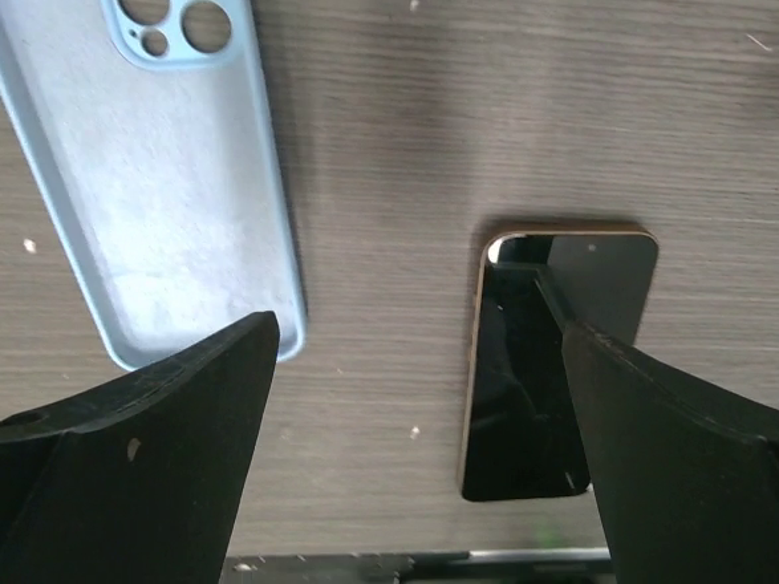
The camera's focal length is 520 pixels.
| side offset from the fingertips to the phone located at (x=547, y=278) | 5 cm to the right |
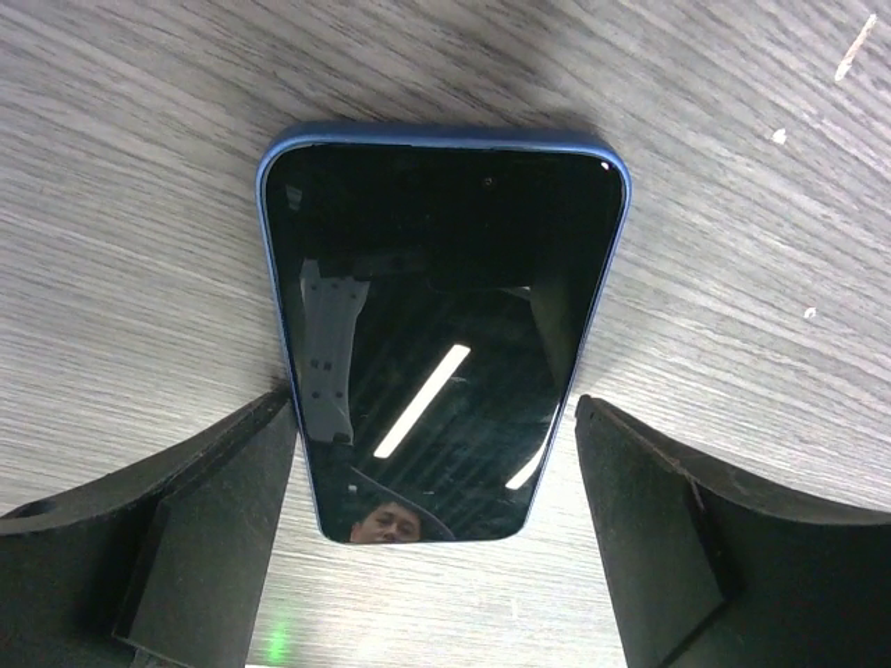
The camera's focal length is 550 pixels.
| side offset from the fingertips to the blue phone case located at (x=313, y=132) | 2 cm to the left |
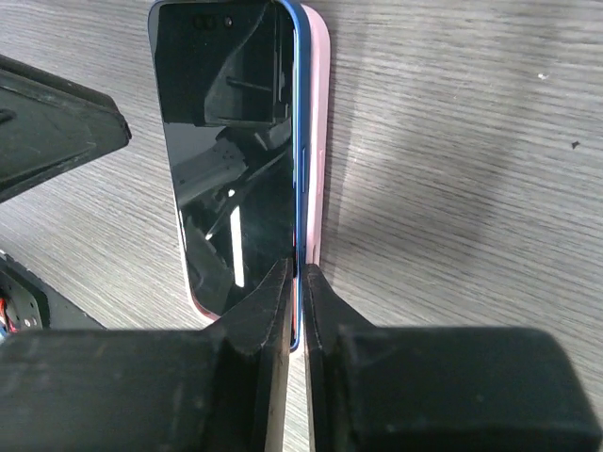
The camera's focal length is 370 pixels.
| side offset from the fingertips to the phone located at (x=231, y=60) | 2 cm to the left |
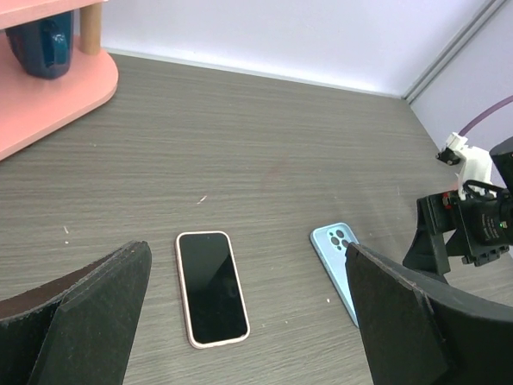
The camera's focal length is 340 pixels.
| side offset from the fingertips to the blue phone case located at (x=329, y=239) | 13 cm to the right |
